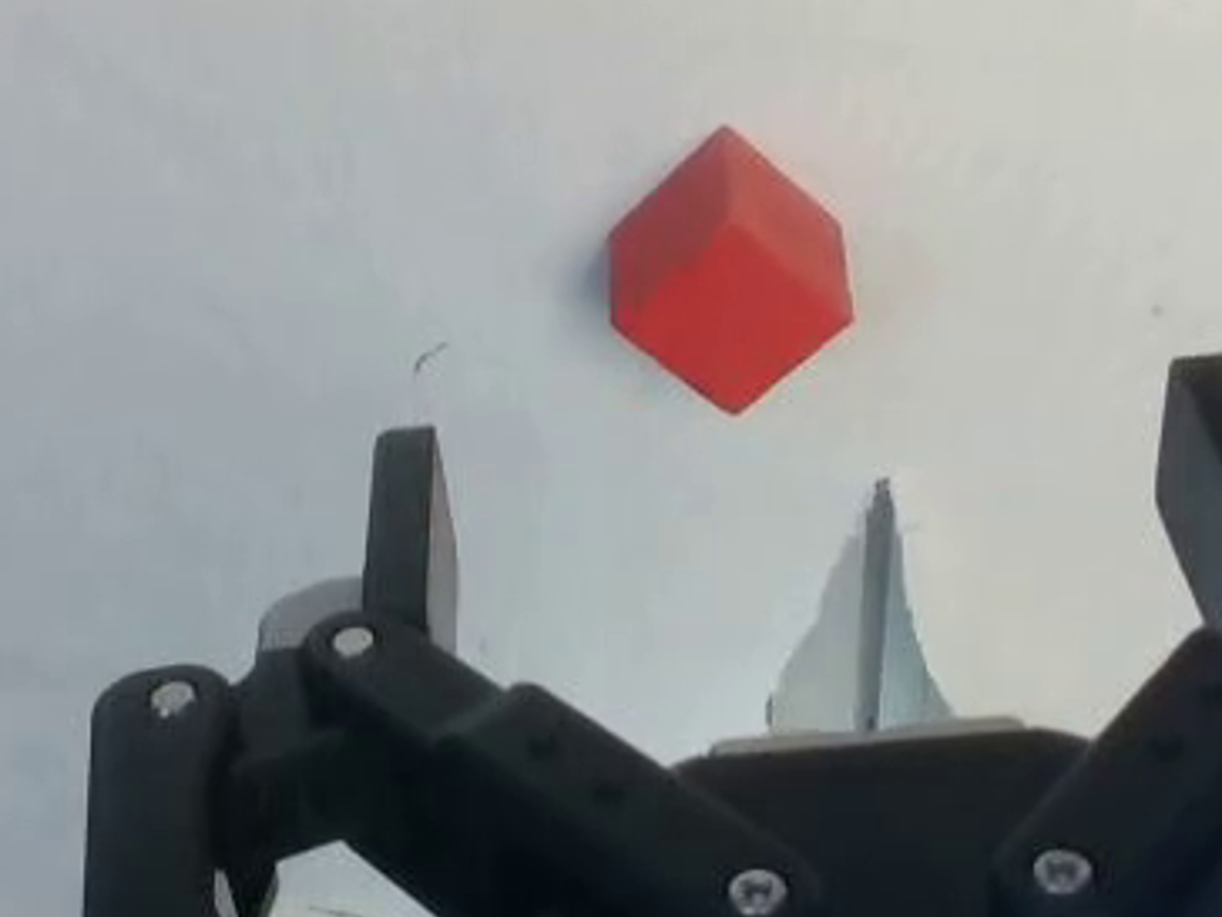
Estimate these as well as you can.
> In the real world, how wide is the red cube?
The red cube: about 3 in.
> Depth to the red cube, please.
The red cube sits about 22 in away.
